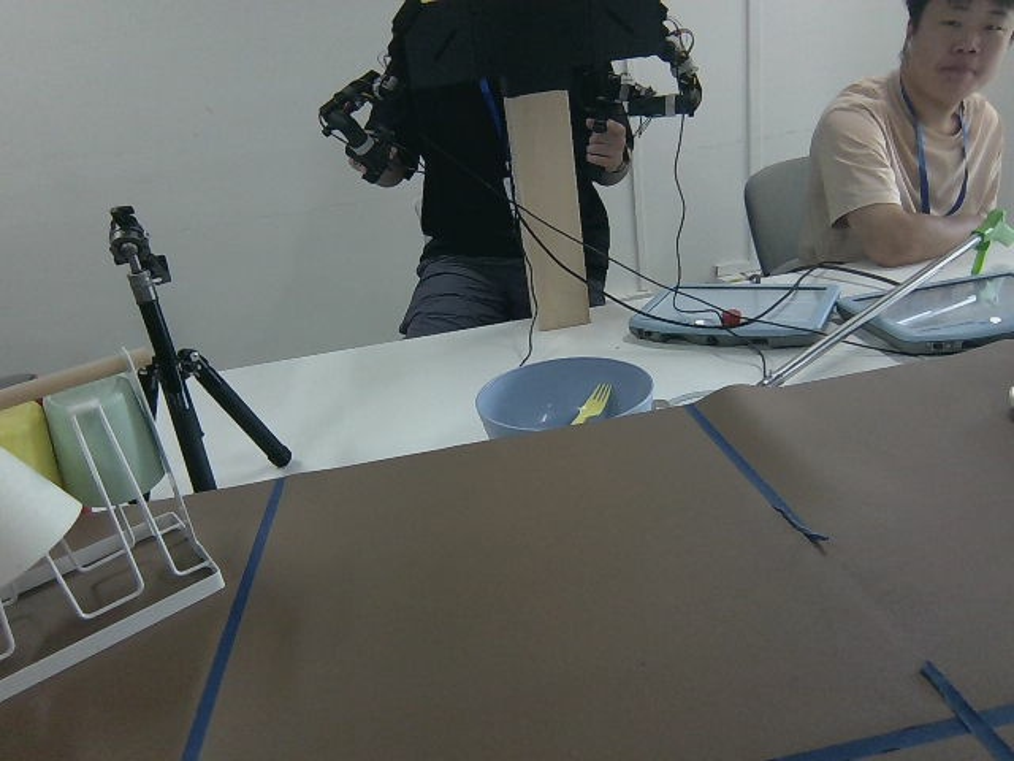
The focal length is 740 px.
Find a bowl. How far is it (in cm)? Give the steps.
Pixel: (536, 397)
Edge pixels: (476, 407), (649, 378)
Apparent span = sqrt((649 - 476)**2 + (407 - 378)**2) = 175 px
Physical span ~ 19.5 cm
Depth = focal length * physical span / apparent span = 740 * 19.5 / 175 = 82.5 cm
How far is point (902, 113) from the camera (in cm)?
151.0
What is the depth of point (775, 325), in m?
1.086
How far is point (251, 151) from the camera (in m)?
2.281
